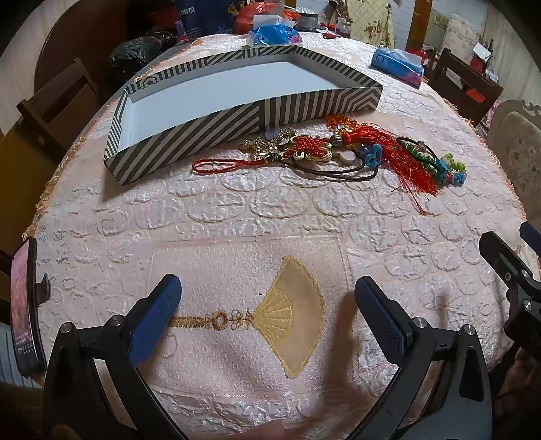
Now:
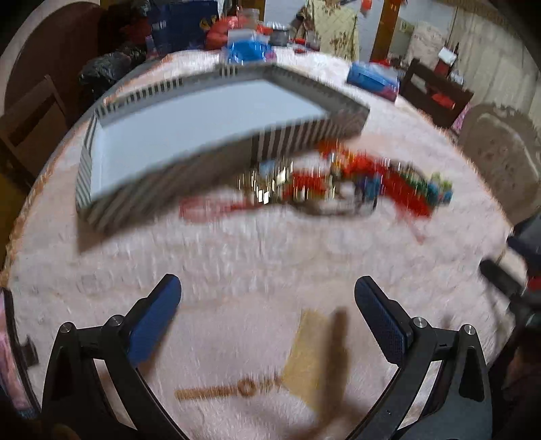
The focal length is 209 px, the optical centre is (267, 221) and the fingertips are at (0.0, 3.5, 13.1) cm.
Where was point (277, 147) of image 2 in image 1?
[285, 114]
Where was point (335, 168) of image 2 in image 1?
[337, 135]
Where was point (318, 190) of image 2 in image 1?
[316, 152]
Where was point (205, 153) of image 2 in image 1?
[217, 116]
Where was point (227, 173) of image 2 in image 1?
[237, 136]
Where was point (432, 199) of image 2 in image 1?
[439, 178]
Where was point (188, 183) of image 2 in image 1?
[201, 143]
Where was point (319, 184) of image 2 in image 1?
[318, 147]
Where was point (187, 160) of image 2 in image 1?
[201, 121]
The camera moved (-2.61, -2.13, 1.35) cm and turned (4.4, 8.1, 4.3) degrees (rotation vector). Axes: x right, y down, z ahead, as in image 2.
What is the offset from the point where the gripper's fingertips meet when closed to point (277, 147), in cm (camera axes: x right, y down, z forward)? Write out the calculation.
In image 1: (285, 114)
Lens distortion: large, but it mostly cancels out here
With the camera's turn undone = (285, 114) rotated by (-4.4, -8.1, -4.3) degrees = (248, 134)
Parallax in x = 248 - 277 = -29 px
Pixels from centre = 248 - 267 = -19 px
Depth = (focal length * move right - pixels from centre * move ahead) / parallax = (209 * (-2.61) - (-19) * 1.35) / (-29) = (-545.49 - (-25.65)) / (-29) = -519.84 / (-29) = 17.9 cm
Right of the camera: about 0.9 cm
Down from the camera: about -6.7 cm
From the fingertips = (right, down, depth) - fingertips = (0.9, -6.7, 17.9) - (0.0, 3.5, 13.1) = (0.9, -10.2, 4.8) cm
Would closing now pinch that exact spot? no
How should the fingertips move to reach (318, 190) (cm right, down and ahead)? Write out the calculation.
In image 1: (316, 152)
Lens distortion: small
With the camera's turn undone = (316, 152) rotated by (-4.4, -8.1, -4.3) degrees = (280, 168)
Parallax in x = 280 - 318 = -38 px
Pixels from centre = 280 - 267 = 13 px
Depth = (focal length * move right - pixels from centre * move ahead) / parallax = (209 * (-2.61) - 13 * 1.35) / (-38) = (-545.49 - 17.55) / (-38) = -563.04 / (-38) = 14.8 cm
Right of the camera = (x - centre x) * depth / focal length = (318 - 267) * 14.8 / 209 = 3.6 cm
Down from the camera = (y - centre y) * depth / focal length = (190 - 221) * 14.8 / 209 = -2.2 cm
From the fingertips = (right, down, depth) - fingertips = (3.6, -2.2, 14.8) - (0.0, 3.5, 13.1) = (3.6, -5.7, 1.7) cm
Would closing now pinch that exact spot? no
